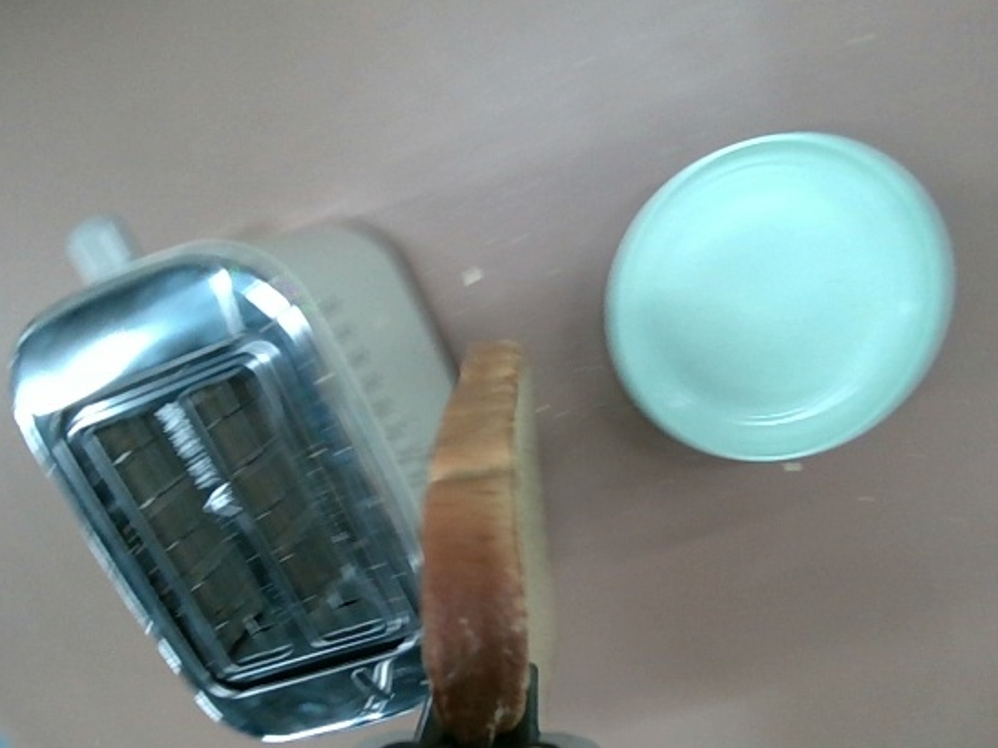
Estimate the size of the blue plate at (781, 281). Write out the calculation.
Actual size ~ 20.5 cm
Edges: (620, 377), (940, 217)
Size in the image = sqrt((940 - 620)**2 + (377 - 217)**2) = 358 px
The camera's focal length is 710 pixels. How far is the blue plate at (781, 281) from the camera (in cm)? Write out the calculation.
Depth = focal length * actual size / size in the image = 710 * 20.5 / 358 = 40.7 cm
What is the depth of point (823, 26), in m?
0.396
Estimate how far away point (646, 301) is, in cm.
44.2
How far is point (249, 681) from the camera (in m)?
0.356
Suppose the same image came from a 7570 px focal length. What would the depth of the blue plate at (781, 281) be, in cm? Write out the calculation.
Depth = focal length * actual size / size in the image = 7570 * 20.5 / 358 = 433.5 cm
